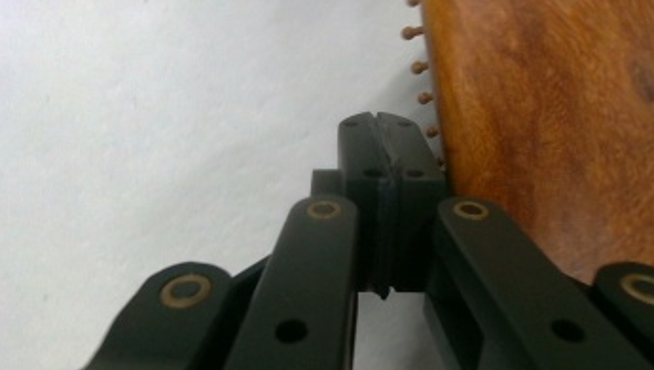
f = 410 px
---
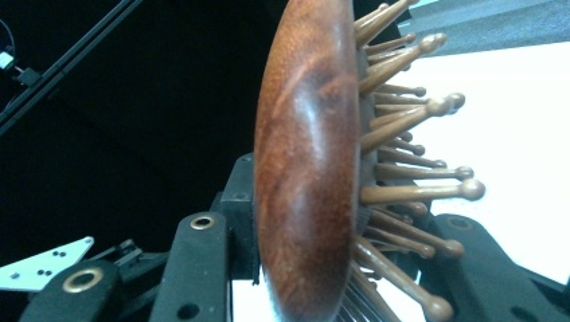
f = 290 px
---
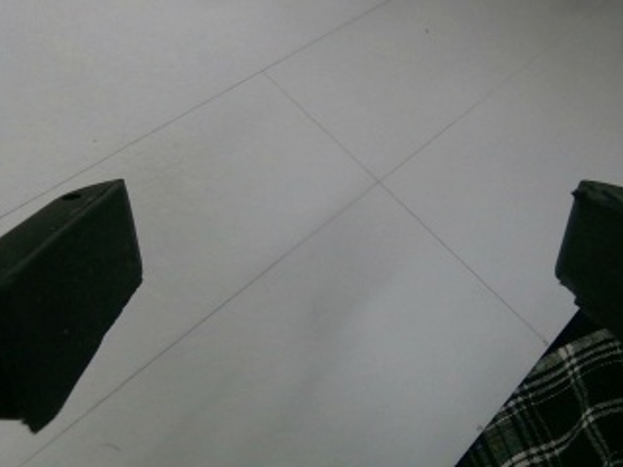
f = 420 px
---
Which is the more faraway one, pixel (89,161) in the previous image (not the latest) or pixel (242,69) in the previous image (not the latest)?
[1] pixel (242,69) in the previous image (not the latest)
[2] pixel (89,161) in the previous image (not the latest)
1
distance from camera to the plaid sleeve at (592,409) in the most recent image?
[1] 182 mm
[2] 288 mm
1
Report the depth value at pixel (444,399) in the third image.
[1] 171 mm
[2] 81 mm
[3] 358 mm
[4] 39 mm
1
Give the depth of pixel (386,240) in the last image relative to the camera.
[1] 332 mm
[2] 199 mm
2
